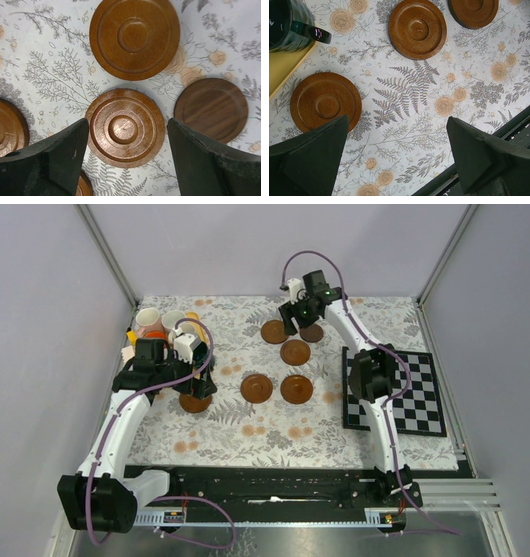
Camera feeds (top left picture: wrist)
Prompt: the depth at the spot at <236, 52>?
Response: 0.211 m

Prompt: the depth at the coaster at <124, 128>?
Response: 0.239 m

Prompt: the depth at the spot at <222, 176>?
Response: 0.061 m

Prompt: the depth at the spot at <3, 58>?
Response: 0.248 m

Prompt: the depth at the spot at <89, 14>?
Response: 0.224 m

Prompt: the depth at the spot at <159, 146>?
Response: 0.230 m

